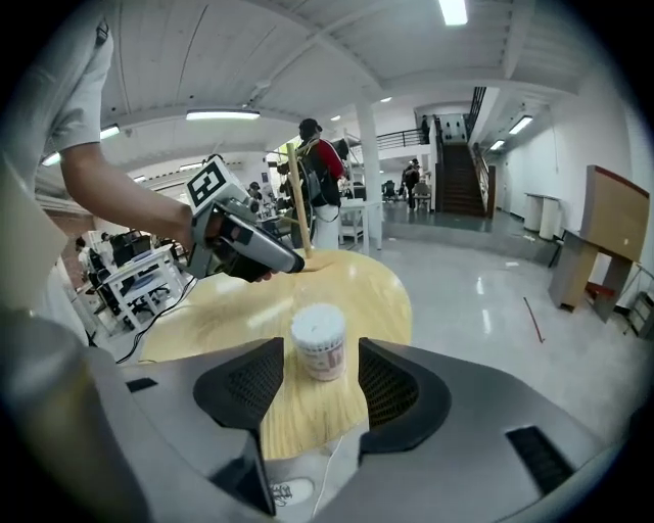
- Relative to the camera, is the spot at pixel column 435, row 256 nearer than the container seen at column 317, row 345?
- no
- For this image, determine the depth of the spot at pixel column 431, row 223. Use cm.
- 257 cm
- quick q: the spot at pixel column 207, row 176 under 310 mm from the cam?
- yes
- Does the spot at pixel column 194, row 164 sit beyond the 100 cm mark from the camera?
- yes
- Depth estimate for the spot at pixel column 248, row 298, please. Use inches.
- 14 in
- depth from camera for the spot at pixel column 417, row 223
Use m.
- 2.64 m
